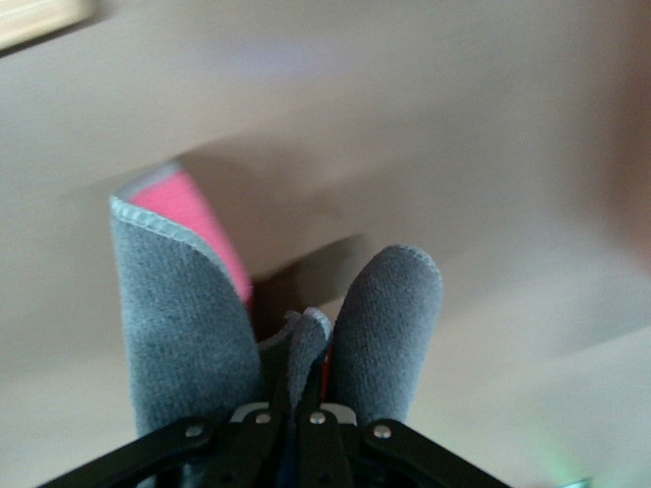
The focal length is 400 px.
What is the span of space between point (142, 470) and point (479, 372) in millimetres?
284

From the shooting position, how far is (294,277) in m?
0.229

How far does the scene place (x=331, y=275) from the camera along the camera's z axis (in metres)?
0.234

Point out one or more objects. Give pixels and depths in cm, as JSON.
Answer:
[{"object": "cloth", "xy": [183, 324], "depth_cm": 15.2}]

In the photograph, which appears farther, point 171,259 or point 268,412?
point 171,259

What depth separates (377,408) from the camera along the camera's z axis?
155mm

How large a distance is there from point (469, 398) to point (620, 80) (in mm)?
256

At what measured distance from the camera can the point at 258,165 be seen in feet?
0.619

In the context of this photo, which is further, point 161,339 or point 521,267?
point 521,267

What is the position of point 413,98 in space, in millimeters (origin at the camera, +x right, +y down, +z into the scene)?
(40, -70, 185)

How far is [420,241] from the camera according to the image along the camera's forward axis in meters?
0.233

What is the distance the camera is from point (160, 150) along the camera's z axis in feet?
0.579

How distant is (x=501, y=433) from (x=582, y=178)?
10.71 inches

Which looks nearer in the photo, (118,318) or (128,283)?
(128,283)

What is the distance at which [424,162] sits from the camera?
0.204 meters

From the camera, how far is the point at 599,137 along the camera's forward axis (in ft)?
0.709

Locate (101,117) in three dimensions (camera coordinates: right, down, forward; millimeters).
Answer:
(-96, -54, 164)

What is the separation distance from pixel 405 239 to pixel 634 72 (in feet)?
0.468
